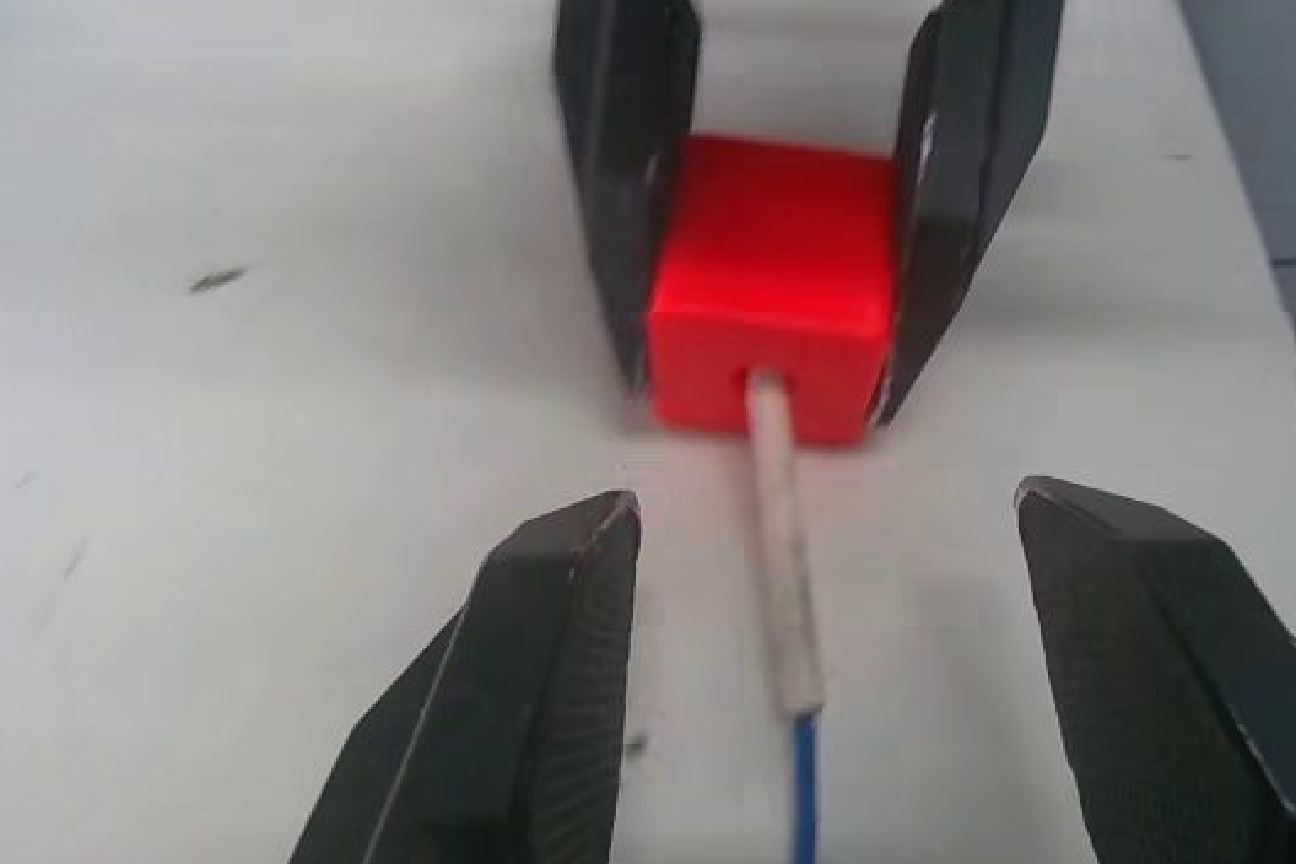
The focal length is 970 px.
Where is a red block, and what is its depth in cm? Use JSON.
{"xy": [779, 258], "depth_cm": 12.2}
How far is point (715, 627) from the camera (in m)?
0.126
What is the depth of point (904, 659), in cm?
12.4
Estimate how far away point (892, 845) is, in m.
0.111
